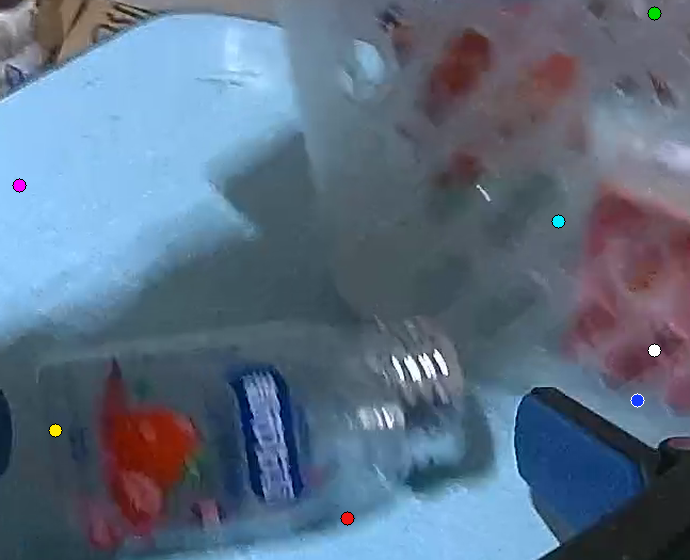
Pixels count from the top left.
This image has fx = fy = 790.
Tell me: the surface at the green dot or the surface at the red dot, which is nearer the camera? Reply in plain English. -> Of the surface at the green dot and the surface at the red dot, the lower depth value goes to the surface at the green dot.
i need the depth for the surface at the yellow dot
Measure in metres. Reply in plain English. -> Relative to the camera, the surface at the yellow dot sits at a depth of 0.14 m.
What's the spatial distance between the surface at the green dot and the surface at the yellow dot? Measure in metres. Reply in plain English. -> In the real scene, the surface at the green dot and the surface at the yellow dot are separated by 0.12 m, point to point.
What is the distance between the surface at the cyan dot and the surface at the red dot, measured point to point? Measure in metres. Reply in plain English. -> The direct distance between the surface at the cyan dot and the surface at the red dot works out to 0.07 m.
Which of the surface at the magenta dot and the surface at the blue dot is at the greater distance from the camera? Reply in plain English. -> Measured from the camera, the farther of the surface at the magenta dot and the surface at the blue dot is the surface at the magenta dot.
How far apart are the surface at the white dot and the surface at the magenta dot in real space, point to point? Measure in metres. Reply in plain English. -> The real-world distance between the surface at the white dot and the surface at the magenta dot is approximately 0.21 m.
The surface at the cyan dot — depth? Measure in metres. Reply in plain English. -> The surface at the cyan dot lies at roughly 0.15 m from the camera.
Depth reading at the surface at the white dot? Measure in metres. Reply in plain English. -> The distance between the lens and the surface at the white dot is 0.15 m.
